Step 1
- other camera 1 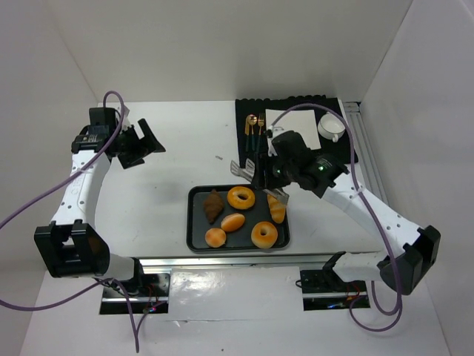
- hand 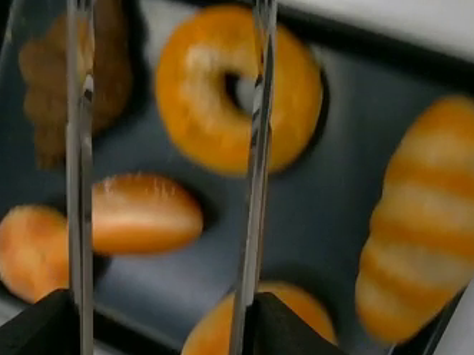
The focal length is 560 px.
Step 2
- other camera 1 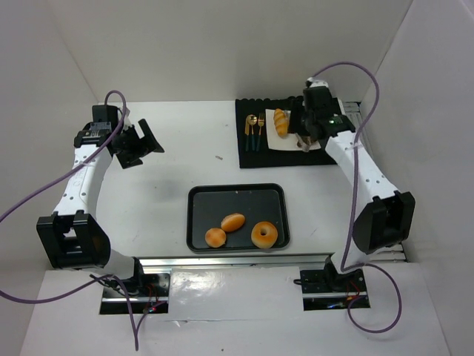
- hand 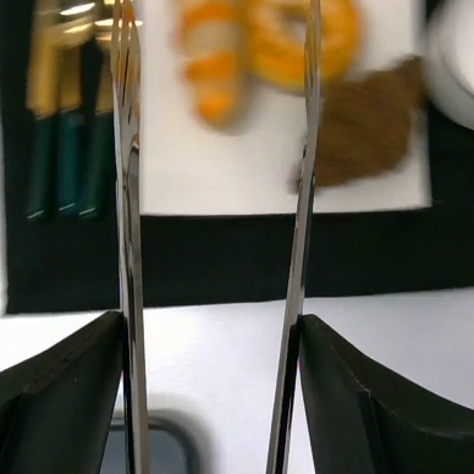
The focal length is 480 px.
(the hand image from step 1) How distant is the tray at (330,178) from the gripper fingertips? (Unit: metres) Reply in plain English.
0.205 m in a straight line.

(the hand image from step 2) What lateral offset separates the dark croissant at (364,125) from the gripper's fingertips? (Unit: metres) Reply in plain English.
Probably 0.095 m to the right.

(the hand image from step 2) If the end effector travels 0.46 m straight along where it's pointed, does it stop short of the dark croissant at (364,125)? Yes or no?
No

